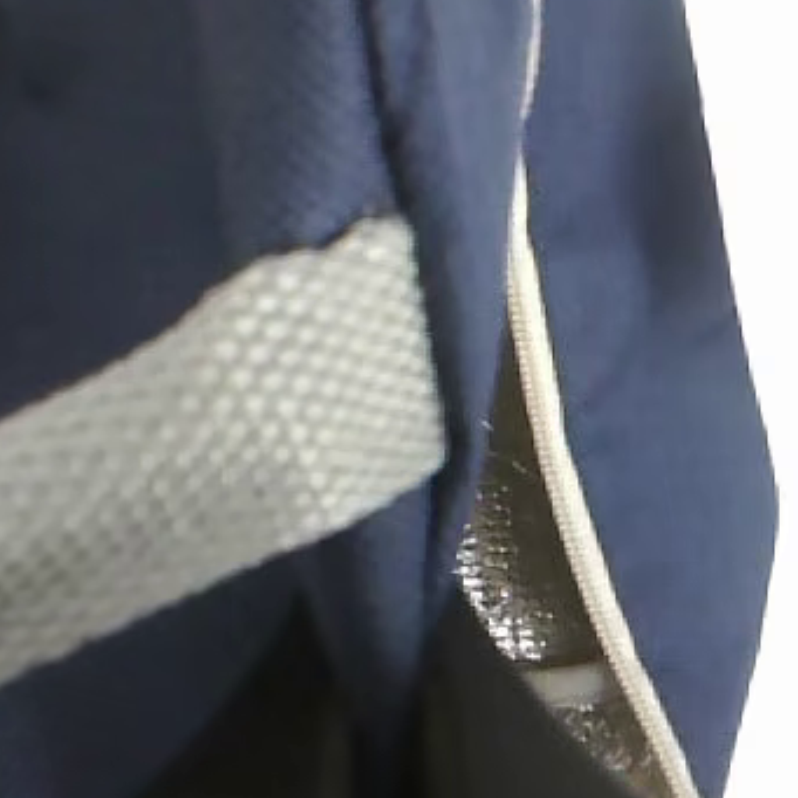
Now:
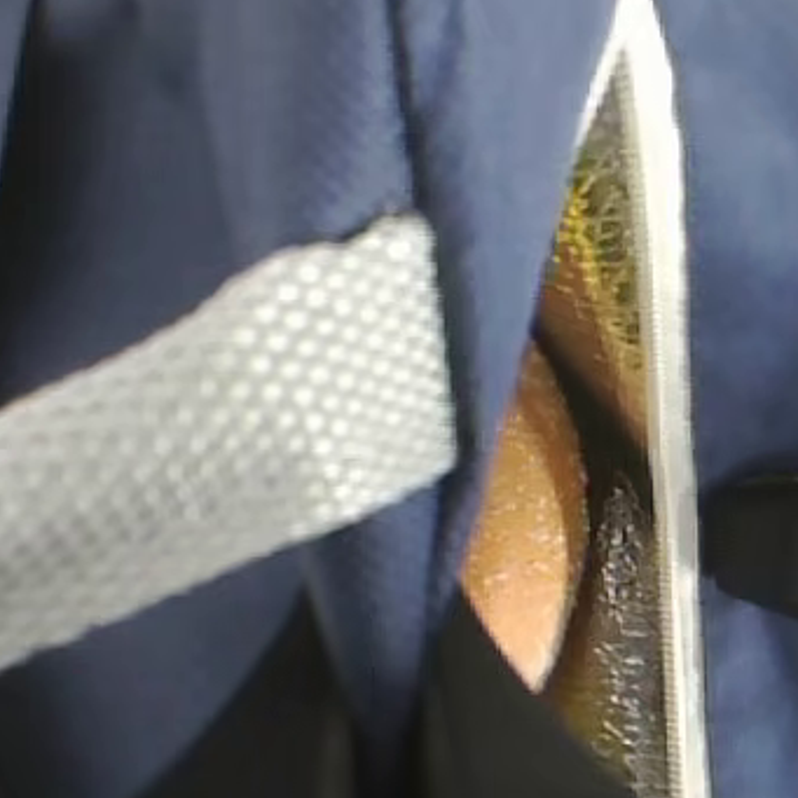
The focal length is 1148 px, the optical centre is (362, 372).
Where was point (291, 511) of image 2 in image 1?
moved
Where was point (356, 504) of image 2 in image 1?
moved
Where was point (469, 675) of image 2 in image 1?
on the gripper
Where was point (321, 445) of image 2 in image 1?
moved
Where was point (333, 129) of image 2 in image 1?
moved
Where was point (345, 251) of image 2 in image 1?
moved
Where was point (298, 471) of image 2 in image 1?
moved
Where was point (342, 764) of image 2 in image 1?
on the gripper
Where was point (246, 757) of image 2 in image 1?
on the gripper
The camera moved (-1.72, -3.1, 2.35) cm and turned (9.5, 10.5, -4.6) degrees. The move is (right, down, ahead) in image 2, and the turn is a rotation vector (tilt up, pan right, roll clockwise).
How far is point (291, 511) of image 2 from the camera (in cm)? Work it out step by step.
In image 1: it moved, so can't triangulate
Depth ≈ 8.9 cm
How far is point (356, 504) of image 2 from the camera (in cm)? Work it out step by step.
In image 1: it moved, so can't triangulate
Depth ≈ 9.1 cm
